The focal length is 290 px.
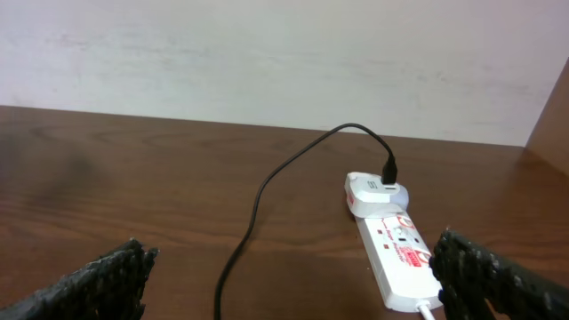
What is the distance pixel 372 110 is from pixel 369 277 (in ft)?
1.30

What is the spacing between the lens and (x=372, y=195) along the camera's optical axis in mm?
337

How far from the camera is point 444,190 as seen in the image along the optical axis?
0.46 metres

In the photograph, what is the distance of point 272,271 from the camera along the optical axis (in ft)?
0.98

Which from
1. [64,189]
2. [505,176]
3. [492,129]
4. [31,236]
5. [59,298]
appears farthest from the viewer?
[492,129]

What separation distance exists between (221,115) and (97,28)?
10.90 inches

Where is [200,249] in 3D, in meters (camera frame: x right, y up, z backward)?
(-0.090, -0.100, -0.317)

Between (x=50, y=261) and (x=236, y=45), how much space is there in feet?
1.44

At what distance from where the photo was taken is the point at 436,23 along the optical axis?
0.53 meters

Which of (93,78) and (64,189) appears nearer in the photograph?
(64,189)

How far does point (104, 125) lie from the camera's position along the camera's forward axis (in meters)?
0.57

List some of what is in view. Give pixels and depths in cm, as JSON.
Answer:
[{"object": "charger", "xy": [257, 203], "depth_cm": 38.1}]

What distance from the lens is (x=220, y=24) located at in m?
0.53

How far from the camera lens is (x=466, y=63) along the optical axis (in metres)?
0.56

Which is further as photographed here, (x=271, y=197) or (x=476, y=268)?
(x=271, y=197)

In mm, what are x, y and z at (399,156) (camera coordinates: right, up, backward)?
(227, 5, -555)

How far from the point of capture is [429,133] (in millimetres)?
635

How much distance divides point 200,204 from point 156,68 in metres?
0.34
